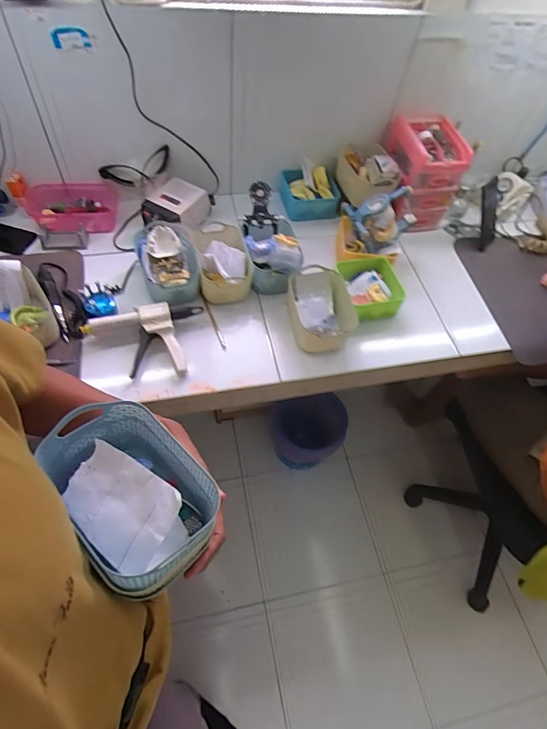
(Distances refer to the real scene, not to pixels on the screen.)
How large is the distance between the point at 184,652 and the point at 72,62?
1.469 m

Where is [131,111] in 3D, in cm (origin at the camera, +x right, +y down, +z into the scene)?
(-30.5, -54.6, 89.9)

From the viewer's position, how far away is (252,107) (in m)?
1.111

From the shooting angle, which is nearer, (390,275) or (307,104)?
(390,275)

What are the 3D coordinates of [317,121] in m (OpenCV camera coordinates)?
(0.119, -0.663, 1.138)

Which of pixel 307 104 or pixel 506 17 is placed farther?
pixel 307 104

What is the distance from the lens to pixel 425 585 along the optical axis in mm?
1354

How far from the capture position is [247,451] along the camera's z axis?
60.73 inches

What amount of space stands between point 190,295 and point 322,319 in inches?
11.32

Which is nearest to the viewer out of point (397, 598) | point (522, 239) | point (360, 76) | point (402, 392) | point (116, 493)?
point (116, 493)

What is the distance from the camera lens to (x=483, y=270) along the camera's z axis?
3.367 ft

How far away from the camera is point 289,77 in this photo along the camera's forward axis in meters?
0.973

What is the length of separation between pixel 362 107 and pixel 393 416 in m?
1.057

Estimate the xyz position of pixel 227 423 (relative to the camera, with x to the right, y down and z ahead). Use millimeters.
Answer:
(-173, 222, 1579)

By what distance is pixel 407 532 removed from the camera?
4.765 ft

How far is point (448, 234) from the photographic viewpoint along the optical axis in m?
1.119

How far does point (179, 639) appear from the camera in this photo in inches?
47.47

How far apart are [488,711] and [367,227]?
1.376 m

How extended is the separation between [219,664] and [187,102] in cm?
156.6

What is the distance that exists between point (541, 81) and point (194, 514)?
126.4cm

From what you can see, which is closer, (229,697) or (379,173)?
(379,173)

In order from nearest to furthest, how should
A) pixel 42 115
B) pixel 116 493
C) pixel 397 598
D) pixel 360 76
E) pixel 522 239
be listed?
pixel 116 493
pixel 42 115
pixel 360 76
pixel 522 239
pixel 397 598

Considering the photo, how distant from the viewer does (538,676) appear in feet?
4.036
